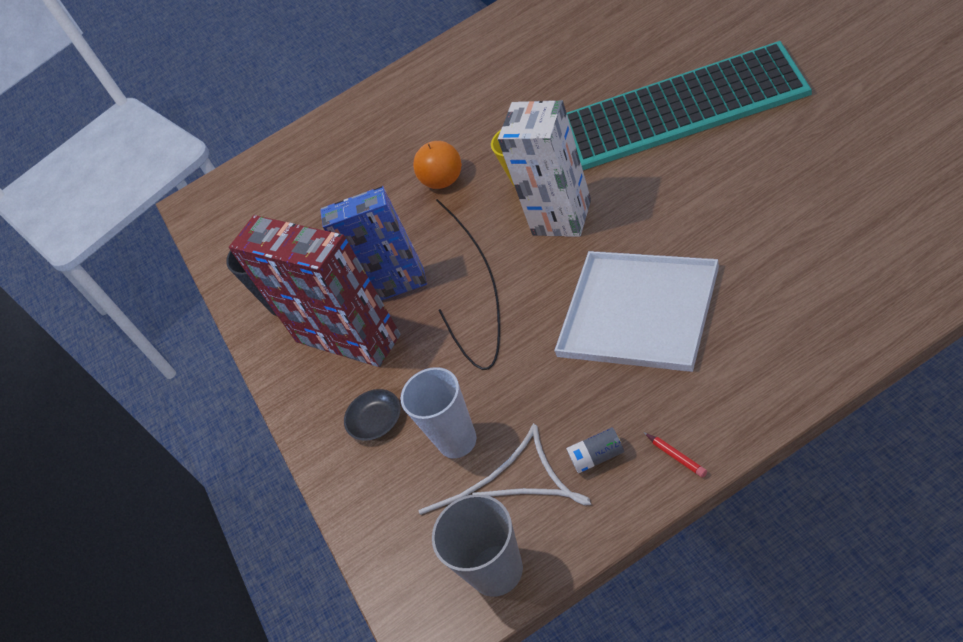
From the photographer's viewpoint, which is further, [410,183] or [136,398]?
[136,398]

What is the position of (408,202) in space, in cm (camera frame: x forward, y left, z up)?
(158.0, 11.6, 18.9)

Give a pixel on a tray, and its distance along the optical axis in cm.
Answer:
(639,310), 131.2 cm

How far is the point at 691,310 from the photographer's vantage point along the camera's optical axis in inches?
50.72

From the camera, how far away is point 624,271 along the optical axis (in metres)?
1.360

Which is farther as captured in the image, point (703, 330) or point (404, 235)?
point (404, 235)

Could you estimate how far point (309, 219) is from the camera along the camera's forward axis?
1.623 metres

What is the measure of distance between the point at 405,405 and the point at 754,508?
3.111ft

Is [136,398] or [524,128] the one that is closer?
[524,128]

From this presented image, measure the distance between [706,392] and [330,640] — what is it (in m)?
1.083

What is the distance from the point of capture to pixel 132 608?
4.604 feet

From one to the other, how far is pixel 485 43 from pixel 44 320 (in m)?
1.695

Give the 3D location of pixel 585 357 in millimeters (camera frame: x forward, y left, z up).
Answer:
(1286, -135, -47)

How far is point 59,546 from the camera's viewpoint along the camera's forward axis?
1.294 meters

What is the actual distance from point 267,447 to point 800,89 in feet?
4.685

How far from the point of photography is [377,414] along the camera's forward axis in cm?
132.9

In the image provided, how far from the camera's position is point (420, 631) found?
3.688 ft

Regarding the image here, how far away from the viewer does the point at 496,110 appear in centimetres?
166.0
